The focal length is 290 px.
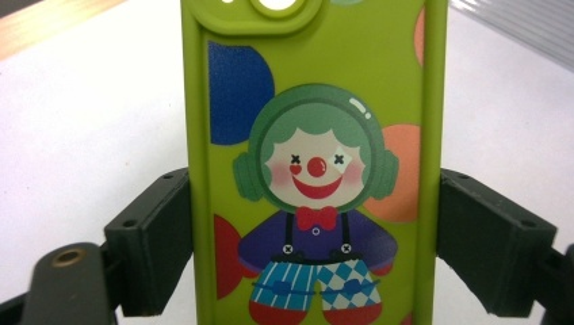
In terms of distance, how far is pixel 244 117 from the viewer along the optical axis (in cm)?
7.8

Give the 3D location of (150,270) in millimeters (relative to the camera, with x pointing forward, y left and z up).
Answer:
(62, 29, -23)

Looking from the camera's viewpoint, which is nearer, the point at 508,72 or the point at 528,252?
the point at 528,252

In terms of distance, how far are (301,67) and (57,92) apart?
0.247m

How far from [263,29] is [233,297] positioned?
0.074m

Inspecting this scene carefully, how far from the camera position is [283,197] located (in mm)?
81

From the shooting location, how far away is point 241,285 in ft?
0.276

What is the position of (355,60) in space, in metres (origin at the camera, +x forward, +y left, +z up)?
(0.076, -0.018, 0.027)

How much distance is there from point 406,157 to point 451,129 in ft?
0.564

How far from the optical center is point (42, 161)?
0.671ft

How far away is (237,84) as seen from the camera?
0.252ft

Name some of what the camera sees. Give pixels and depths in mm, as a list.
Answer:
- phone case (312, 136): 79 mm

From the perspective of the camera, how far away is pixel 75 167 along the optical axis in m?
0.203

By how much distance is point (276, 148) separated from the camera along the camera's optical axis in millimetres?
79

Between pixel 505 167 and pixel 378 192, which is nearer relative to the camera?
pixel 378 192

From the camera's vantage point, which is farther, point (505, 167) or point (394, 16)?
point (505, 167)

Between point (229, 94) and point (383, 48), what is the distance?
42 mm

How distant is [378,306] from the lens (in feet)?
0.284
